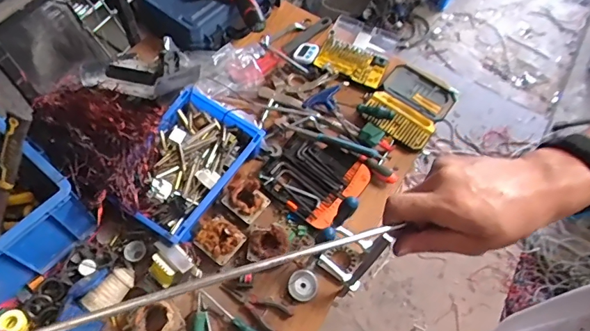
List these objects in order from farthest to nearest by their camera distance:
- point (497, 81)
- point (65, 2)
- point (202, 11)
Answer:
point (497, 81), point (65, 2), point (202, 11)

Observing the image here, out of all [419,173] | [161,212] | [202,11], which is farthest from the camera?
[419,173]

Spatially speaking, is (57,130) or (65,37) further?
(65,37)

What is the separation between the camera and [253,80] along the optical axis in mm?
1122

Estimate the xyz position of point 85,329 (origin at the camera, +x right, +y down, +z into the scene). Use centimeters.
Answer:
(-37.5, 29.4, 74.9)

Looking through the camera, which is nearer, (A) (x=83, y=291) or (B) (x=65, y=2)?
(A) (x=83, y=291)

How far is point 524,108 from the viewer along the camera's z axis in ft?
8.221

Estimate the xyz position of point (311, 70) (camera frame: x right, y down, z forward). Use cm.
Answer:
(4.5, -26.1, 115.3)

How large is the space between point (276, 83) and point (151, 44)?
0.377 metres

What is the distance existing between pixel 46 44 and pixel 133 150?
741 millimetres

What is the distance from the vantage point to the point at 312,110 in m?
1.109

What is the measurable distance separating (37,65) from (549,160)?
1432 mm

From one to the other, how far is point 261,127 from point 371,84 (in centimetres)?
38.7

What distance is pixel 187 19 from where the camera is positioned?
3.637 ft

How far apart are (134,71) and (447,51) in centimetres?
217.7

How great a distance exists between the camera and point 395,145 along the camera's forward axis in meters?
1.089

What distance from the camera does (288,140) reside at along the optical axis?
1.072 meters

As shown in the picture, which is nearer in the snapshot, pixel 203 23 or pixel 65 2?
pixel 203 23

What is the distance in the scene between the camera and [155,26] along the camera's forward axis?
117.1 cm

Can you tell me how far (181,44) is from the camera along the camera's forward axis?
44.77 inches

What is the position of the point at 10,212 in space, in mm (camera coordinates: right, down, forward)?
(-577, 95, 851)

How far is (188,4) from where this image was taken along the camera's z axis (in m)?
1.163

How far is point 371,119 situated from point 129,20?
2.674 feet
